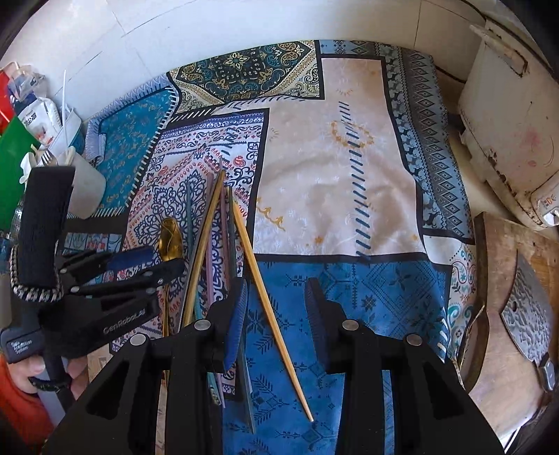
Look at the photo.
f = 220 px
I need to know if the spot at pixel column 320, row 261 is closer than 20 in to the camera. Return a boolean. True
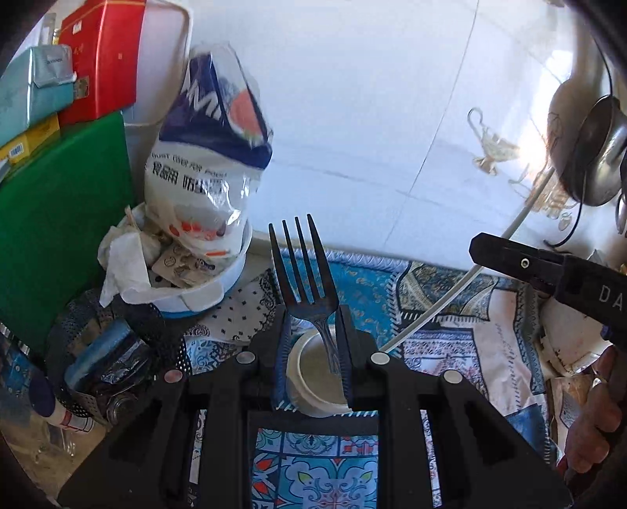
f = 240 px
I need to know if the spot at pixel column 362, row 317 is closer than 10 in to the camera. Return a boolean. False
